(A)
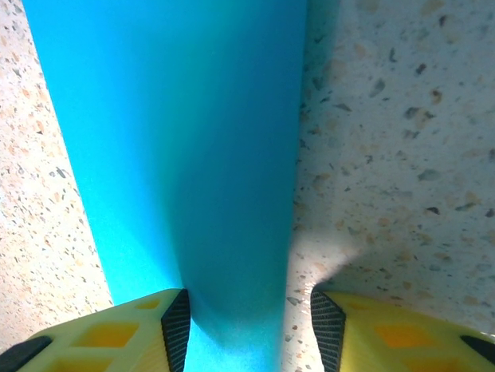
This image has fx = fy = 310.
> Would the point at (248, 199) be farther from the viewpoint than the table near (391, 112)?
Yes.
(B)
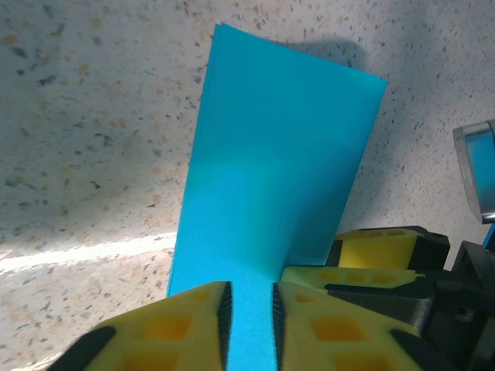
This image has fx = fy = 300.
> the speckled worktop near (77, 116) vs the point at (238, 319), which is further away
The point at (238, 319).
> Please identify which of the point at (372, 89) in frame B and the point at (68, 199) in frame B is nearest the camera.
The point at (68, 199) in frame B.
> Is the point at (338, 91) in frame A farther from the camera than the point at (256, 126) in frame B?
No.
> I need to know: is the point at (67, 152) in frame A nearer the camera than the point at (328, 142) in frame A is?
No.
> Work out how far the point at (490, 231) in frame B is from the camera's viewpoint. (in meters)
0.51 m.
